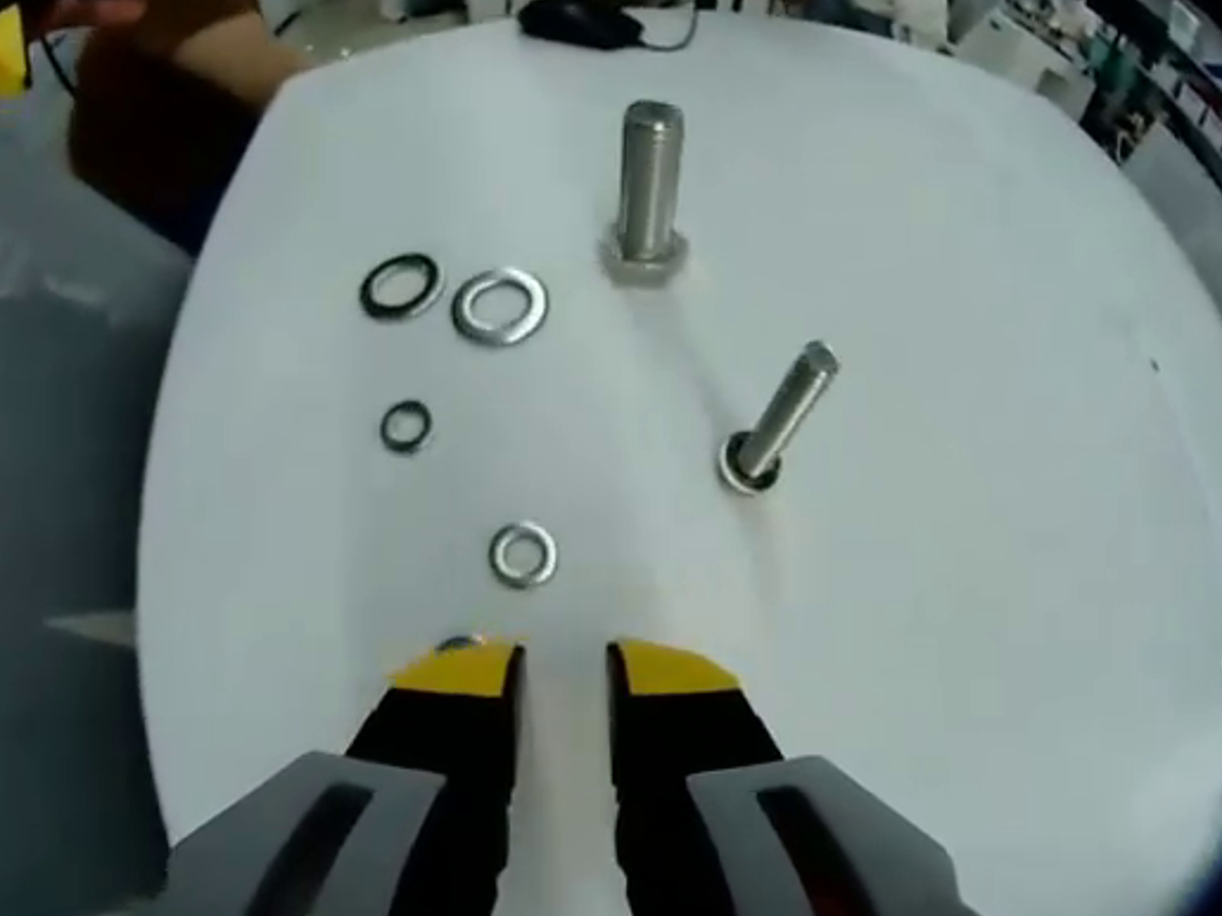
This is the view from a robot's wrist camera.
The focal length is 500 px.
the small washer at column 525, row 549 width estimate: 0.019 meters.
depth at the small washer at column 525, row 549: 0.141 meters.
